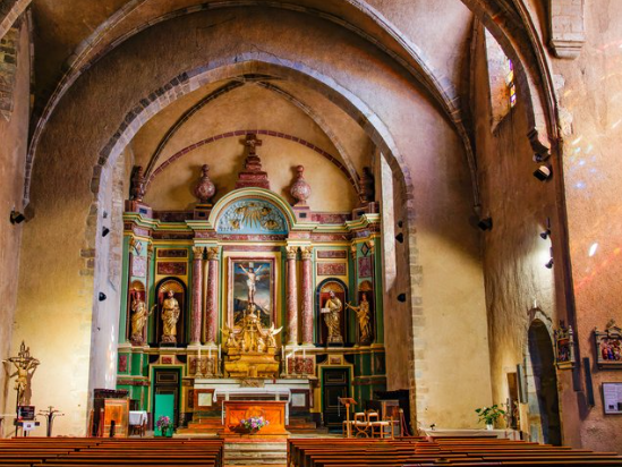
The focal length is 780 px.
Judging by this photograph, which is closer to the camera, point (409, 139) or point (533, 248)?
point (533, 248)

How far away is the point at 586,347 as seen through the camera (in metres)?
10.5

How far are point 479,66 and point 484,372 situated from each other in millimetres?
5762

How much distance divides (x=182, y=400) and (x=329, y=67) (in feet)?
31.9

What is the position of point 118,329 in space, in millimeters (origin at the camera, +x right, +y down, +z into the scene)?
(-4835, 2403, 19493)

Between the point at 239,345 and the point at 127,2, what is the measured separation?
971cm

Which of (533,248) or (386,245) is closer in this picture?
(533,248)

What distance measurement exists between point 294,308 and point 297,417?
3048 mm

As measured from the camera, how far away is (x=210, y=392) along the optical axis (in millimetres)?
19536

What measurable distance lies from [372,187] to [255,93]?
4.05 m

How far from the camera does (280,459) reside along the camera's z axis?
1446cm

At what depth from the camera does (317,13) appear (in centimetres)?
1576

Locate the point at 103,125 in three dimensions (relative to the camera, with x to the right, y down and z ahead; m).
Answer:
(-4.04, -2.11, 15.12)

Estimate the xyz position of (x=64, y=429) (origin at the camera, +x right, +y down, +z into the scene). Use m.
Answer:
(-4.37, 3.46, 13.71)

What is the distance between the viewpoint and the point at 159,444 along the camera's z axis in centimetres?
915

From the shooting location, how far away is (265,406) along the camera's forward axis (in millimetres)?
15841

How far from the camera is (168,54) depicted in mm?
15526

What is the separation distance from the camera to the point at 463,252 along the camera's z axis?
49.9 ft

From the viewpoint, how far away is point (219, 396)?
1903 centimetres

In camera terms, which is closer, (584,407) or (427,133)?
(584,407)

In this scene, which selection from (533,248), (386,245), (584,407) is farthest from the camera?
(386,245)

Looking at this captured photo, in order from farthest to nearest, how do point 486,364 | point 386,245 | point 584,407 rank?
point 386,245, point 486,364, point 584,407

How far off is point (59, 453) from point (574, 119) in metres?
8.01
